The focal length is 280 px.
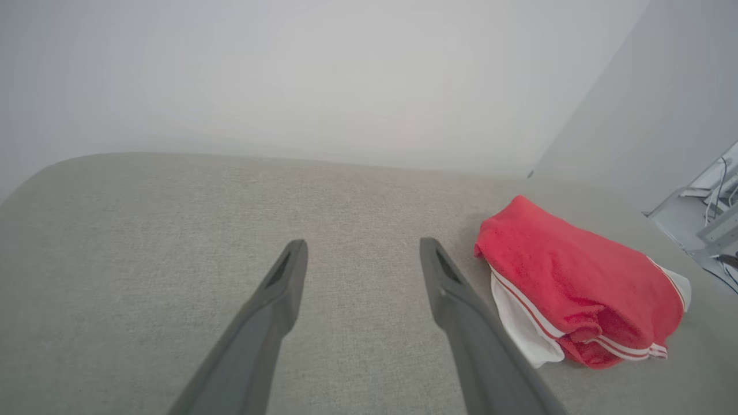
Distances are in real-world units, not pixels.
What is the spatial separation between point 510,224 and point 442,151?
0.390 metres

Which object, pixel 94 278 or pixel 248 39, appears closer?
pixel 94 278

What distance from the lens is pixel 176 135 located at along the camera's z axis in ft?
1.572

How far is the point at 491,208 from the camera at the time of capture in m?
0.408

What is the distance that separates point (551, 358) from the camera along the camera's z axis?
0.879ft

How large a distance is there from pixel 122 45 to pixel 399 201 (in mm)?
439

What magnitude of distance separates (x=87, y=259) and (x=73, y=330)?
0.072 m

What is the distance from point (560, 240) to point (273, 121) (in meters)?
0.470

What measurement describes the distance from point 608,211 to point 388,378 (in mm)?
481

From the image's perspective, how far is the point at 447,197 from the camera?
40.9 cm

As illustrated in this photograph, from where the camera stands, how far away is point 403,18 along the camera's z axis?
448mm

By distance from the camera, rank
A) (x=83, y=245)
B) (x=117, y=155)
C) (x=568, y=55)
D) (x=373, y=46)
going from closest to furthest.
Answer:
1. (x=83, y=245)
2. (x=117, y=155)
3. (x=373, y=46)
4. (x=568, y=55)

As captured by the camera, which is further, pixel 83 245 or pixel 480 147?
pixel 480 147

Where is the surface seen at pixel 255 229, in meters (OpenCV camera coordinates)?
(-0.125, 0.033, 0.313)

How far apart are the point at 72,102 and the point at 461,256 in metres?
0.600

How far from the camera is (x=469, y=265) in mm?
324

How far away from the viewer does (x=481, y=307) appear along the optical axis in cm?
7.4

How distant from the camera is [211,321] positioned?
0.782ft

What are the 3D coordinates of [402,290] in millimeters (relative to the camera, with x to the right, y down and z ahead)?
(34, 93, 289)

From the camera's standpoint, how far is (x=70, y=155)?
45.5cm

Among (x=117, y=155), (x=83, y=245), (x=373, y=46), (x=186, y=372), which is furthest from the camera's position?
(x=373, y=46)

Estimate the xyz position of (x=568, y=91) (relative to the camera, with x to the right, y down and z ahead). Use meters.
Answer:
(0.466, -0.254, 0.650)

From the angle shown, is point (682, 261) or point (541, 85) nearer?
point (682, 261)
